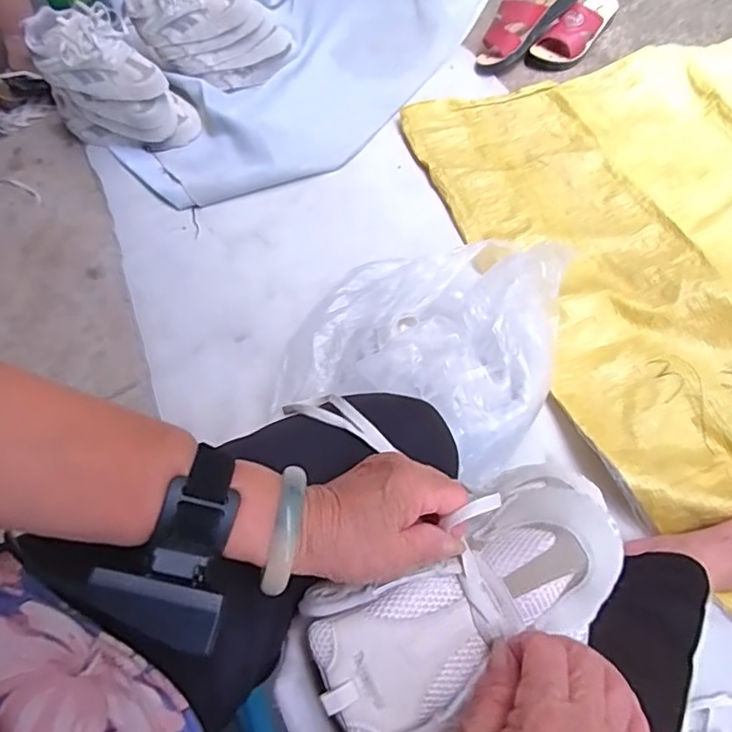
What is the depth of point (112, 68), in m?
0.972
